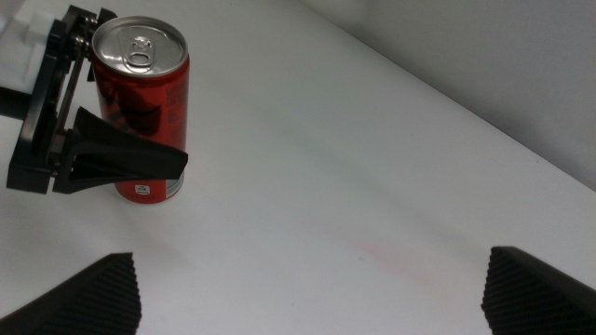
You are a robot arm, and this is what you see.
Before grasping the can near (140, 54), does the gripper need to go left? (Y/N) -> Y
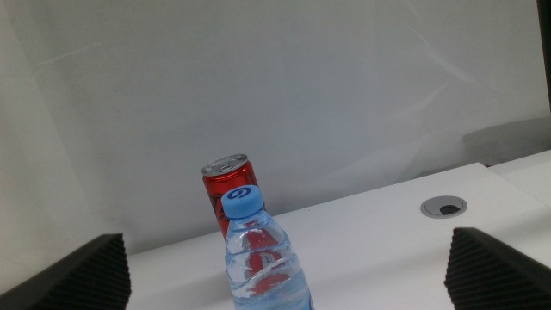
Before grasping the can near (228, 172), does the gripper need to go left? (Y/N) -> Y
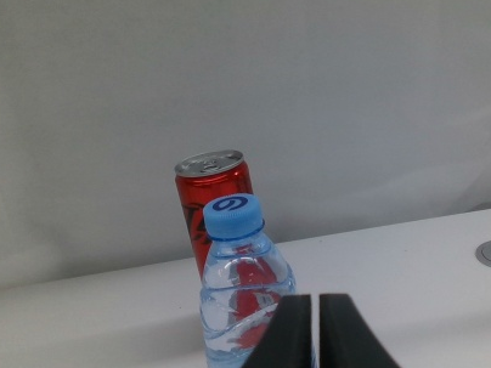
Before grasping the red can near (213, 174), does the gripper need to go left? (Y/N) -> Y
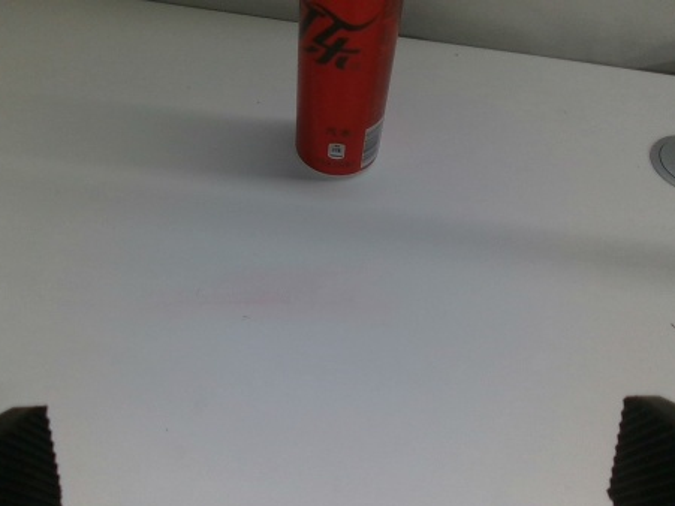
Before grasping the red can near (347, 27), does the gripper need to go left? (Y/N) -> N
